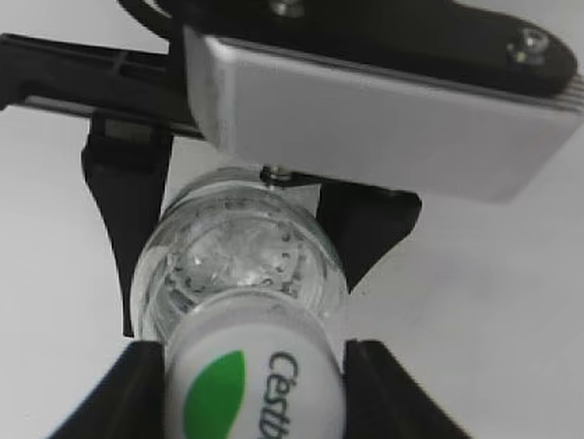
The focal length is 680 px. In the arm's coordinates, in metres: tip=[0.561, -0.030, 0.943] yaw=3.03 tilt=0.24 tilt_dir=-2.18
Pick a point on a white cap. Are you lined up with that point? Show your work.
White cap: at (254, 414)
Going straight down, the gripper lands at: (256, 393)
Gap right in the image ≈ -0.002 m
Gap up in the image ≈ 0.002 m
Image right, in the arm's axes = (cos(yaw), sin(yaw)) = (cos(3.03), sin(3.03)) = (-0.994, 0.111)
Image up, in the arm's axes = (-sin(yaw), cos(yaw)) = (-0.111, -0.994)
Move = gap right * image right + gap up * image up = -0.002 * (-0.994, 0.111) + 0.002 * (-0.111, -0.994) = (0.002, -0.002) m
New position = tip + move = (0.561, -0.030) + (0.002, -0.002) = (0.563, -0.032) m
Distance to move = sqrt(0.002^2 + (-0.002)^2) = 0.003 m
Lined up (within 0.02 m)? 0.003 < 0.02, so yes
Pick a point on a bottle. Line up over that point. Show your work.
Bottle: at (239, 299)
Going straight down, the gripper lands at: (256, 393)
Gap right in the image ≈ -0.003 m
Gap up in the image ≈ 0.017 m
Image right, in the arm's axes = (cos(yaw), sin(yaw)) = (cos(3.03), sin(3.03)) = (-0.994, 0.111)
Image up, in the arm's axes = (-sin(yaw), cos(yaw)) = (-0.111, -0.994)
Move = gap right * image right + gap up * image up = -0.003 * (-0.994, 0.111) + 0.017 * (-0.111, -0.994) = (0.001, -0.017) m
New position = tip + move = (0.561, -0.030) + (0.001, -0.017) = (0.562, -0.047) m
Distance to move = sqrt(0.001^2 + (-0.017)^2) = 0.017 m
Lined up to begin with (within 0.02 m)? 0.017 < 0.02, so yes
